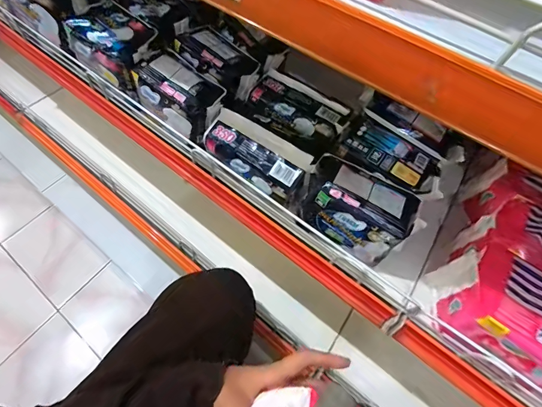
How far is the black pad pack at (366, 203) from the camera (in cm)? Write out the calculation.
Edges: (309, 180), (413, 231)
Actual span ≈ 14.0 cm
Span in the image = √((413 - 309)² + (231 - 180)²) = 116 px
Focal length ≈ 340 px
Depth = focal length · actual span / span in the image = 340 · 14.0 / 116 = 41.0 cm
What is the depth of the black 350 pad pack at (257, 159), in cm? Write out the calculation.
Edges: (210, 125), (308, 188)
Actual span ≈ 15.1 cm
Span in the image = √((308 - 210)² + (188 - 125)²) = 117 px
Depth = focal length · actual span / span in the image = 340 · 15.1 / 117 = 43.9 cm
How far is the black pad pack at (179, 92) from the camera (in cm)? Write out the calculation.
Edges: (134, 67), (214, 120)
Actual span ≈ 13.4 cm
Span in the image = √((214 - 134)² + (120 - 67)²) = 96 px
Depth = focal length · actual span / span in the image = 340 · 13.4 / 96 = 47.5 cm
